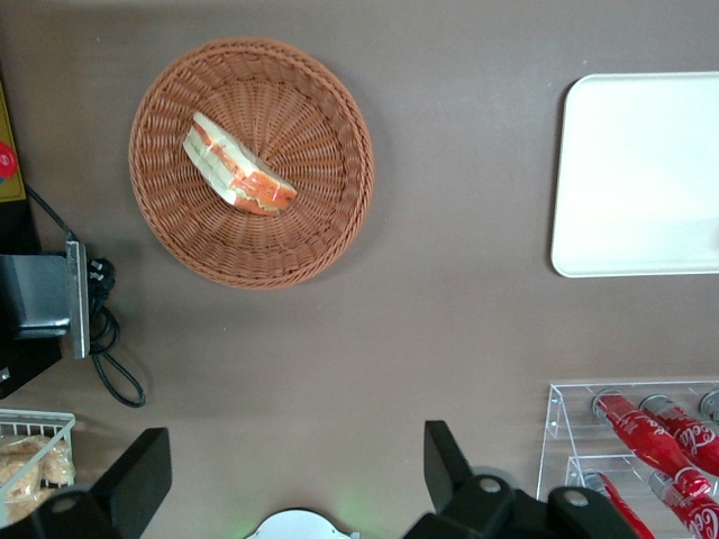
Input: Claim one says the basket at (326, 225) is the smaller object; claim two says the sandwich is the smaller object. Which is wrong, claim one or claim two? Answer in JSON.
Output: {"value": "claim one"}
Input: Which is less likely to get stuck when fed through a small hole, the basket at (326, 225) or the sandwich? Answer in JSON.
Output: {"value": "the sandwich"}
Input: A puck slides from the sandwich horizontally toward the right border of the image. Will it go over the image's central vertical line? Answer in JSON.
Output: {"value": "yes"}
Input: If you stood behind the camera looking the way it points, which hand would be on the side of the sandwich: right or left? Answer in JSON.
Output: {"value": "left"}
